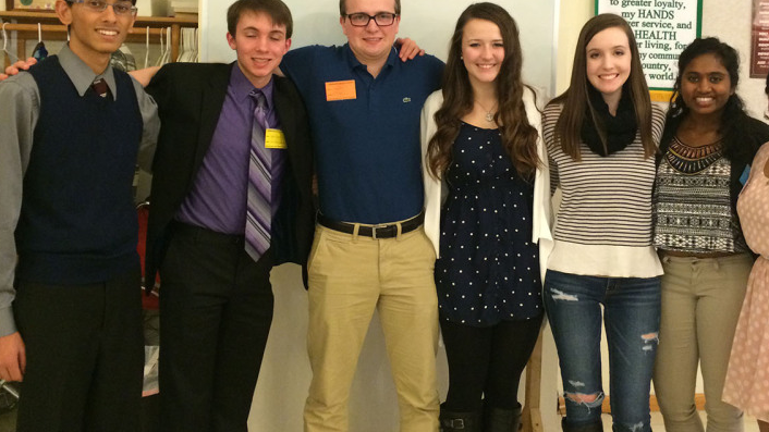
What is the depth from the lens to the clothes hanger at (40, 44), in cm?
284.4
